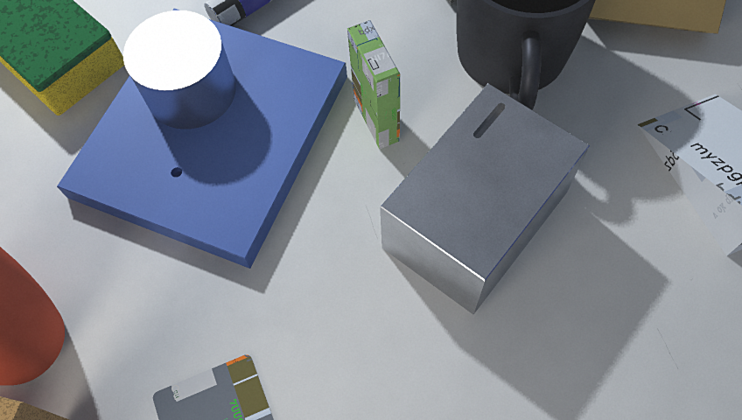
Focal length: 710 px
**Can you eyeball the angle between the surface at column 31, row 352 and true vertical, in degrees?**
about 6°

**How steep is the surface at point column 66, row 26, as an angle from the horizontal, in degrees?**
about 0°

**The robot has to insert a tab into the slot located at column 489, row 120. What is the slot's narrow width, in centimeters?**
about 0.4 cm

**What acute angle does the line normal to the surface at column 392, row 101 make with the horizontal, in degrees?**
about 0°

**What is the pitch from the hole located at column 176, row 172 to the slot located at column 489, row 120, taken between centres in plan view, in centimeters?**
about 17.4 cm

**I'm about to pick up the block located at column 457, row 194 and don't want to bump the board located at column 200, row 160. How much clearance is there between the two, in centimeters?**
about 6.4 cm

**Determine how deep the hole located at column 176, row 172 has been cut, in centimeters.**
about 0.5 cm

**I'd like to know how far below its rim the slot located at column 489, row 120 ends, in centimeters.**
about 0.6 cm

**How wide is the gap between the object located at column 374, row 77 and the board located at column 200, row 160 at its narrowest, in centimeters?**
about 1.1 cm

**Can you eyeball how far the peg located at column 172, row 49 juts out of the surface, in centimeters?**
about 4.0 cm

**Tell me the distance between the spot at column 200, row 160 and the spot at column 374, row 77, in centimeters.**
about 11.6 cm

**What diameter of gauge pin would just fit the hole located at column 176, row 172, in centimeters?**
about 0.7 cm

